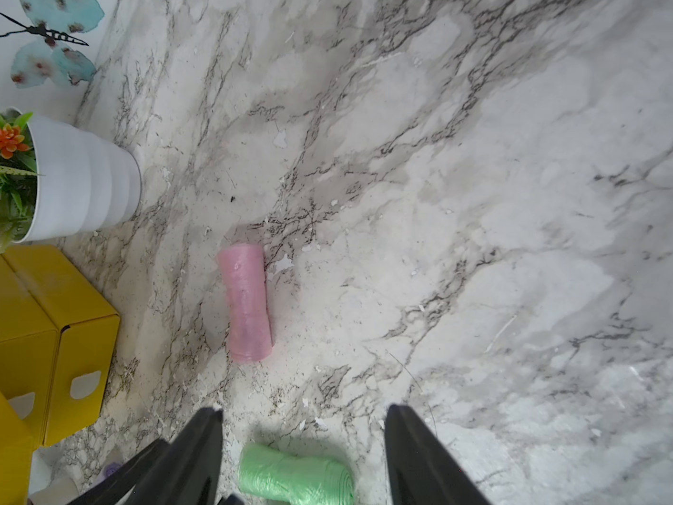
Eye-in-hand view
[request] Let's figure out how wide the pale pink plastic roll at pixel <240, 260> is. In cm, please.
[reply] 3.5 centimeters
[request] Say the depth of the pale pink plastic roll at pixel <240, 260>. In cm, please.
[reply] 29.2 centimeters
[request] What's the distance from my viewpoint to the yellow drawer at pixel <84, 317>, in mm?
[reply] 412 millimeters
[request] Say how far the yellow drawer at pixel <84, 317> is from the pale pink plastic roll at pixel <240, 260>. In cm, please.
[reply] 26.3 centimeters
